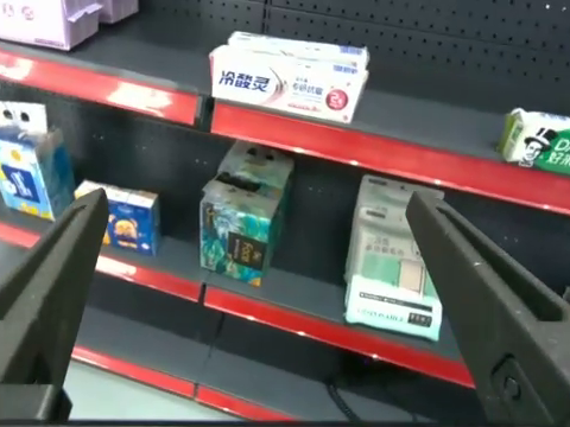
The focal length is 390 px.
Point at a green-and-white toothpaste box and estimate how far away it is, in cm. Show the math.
Pixel: (552, 142)
Endpoints: (553, 171), (563, 116)
Size in the image = sqrt((563 - 553)^2 + (171 - 116)^2) = 56 px
Actual size: about 6.1 cm
Depth = focal length * actual size / size in the image = 390 * 6.1 / 56 = 42.5 cm
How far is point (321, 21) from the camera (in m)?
0.695
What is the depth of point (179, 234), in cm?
90.2
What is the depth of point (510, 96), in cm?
59.9
